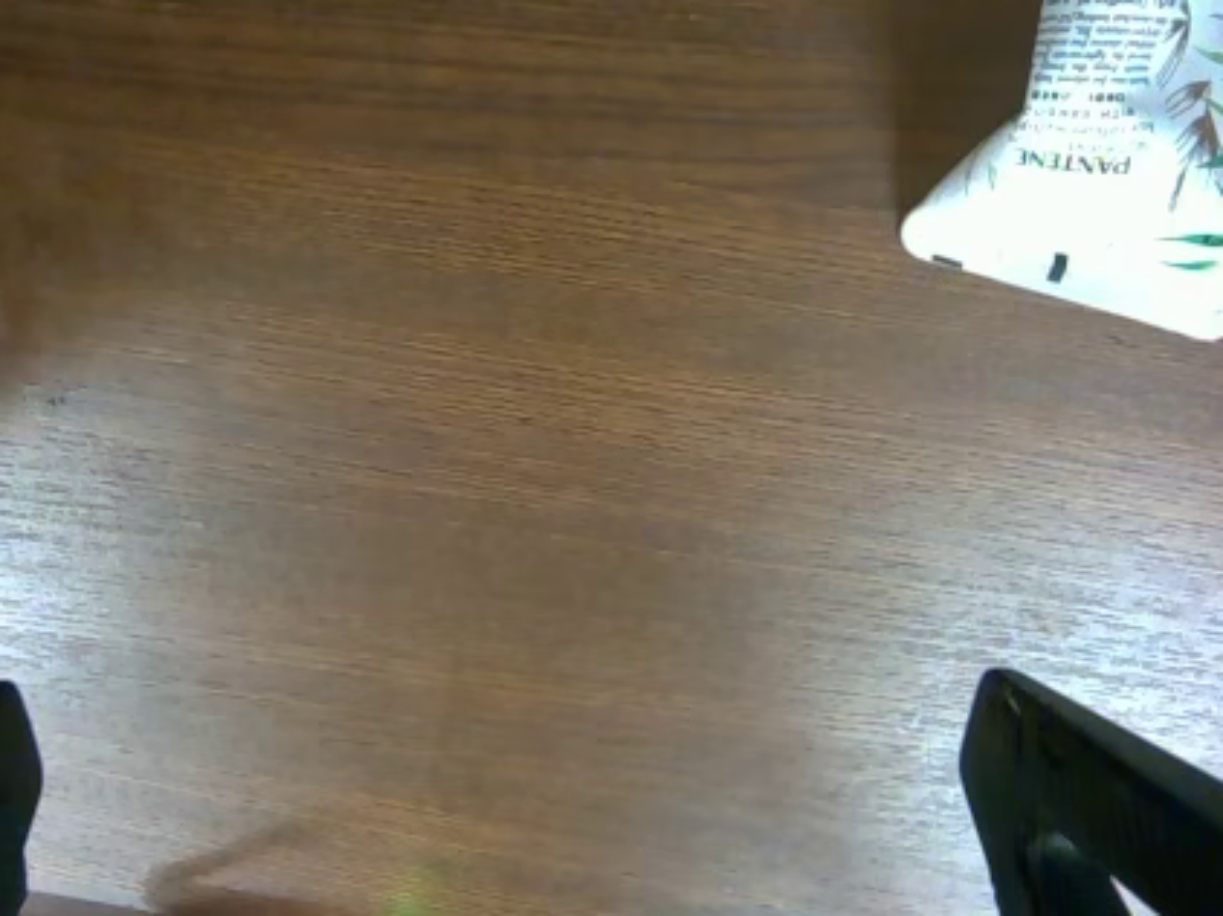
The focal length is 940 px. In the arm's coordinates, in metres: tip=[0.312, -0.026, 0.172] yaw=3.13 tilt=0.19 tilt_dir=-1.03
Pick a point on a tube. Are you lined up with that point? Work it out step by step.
Tube: pixel (1088, 210)
Going straight down, the gripper lands at: (568, 328)
Gap right in the picture ≈ 0.115 m
Gap up in the picture ≈ 0.041 m
Picture right, in the arm's axes = (cos(yaw), sin(yaw)) = (cos(3.13), sin(3.13)) = (-1.000, 0.012)
Picture up, in the arm's axes = (-sin(yaw), cos(yaw)) = (-0.012, -1.000)
Move = gap right * picture right + gap up * picture up = 0.115 * (-1.000, 0.012) + 0.041 * (-0.012, -1.000) = (-0.115, -0.040) m
Target = tip + move = (0.312, -0.026) + (-0.115, -0.040) = (0.197, -0.066) m
Length of the move = sqrt((-0.115)^2 + (-0.040)^2) = 0.122 m
Lined up (within 0.02 m)? 0.122 >= 0.02, so no
